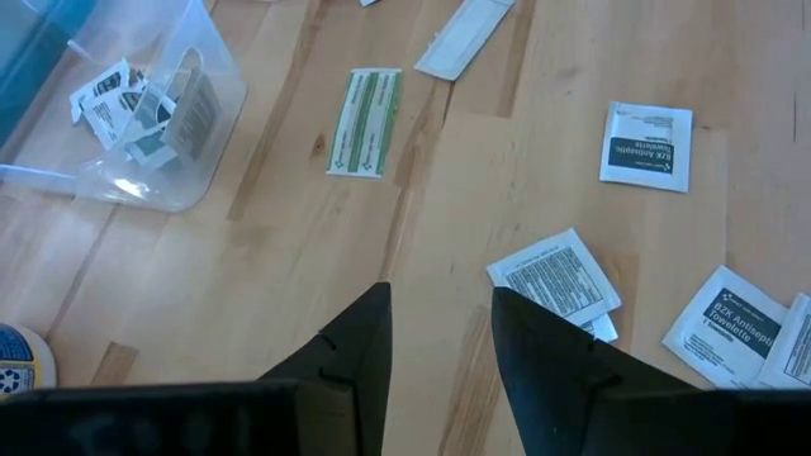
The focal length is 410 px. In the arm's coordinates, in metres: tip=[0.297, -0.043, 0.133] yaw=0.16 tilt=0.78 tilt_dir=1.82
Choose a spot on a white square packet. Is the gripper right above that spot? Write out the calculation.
White square packet: at (722, 335)
Where the gripper would land: (450, 362)
Error right in the picture: about 0.140 m
Error up in the picture: about 0.010 m
Picture right, in the arm's axes = (cos(yaw), sin(yaw)) = (cos(0.16), sin(0.16)) = (0.987, 0.159)
Picture up, in the arm's axes = (-sin(yaw), cos(yaw)) = (-0.159, 0.987)
Move = error right * picture right + error up * picture up = 0.140 * (0.987, 0.159) + 0.010 * (-0.159, 0.987) = (0.137, 0.032) m
Target = tip + move = (0.297, -0.043) + (0.137, 0.032) = (0.434, -0.011) m
Length of the move = sqrt(0.137^2 + 0.032^2) = 0.141 m
Lined up (within 0.02 m)? 0.141 >= 0.02, so no
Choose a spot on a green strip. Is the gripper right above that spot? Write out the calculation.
Green strip: at (361, 118)
Where the gripper would land: (450, 362)
Error right in the picture: about -0.056 m
Error up in the picture: about 0.166 m
Picture right, in the arm's axes = (cos(yaw), sin(yaw)) = (cos(0.16), sin(0.16)) = (0.987, 0.159)
Picture up, in the arm's axes = (-sin(yaw), cos(yaw)) = (-0.159, 0.987)
Move = error right * picture right + error up * picture up = -0.056 * (0.987, 0.159) + 0.166 * (-0.159, 0.987) = (-0.082, 0.155) m
Target = tip + move = (0.297, -0.043) + (-0.082, 0.155) = (0.215, 0.112) m
Length of the move = sqrt((-0.082)^2 + 0.155^2) = 0.175 m
Lined up (within 0.02 m)? 0.175 >= 0.02, so no
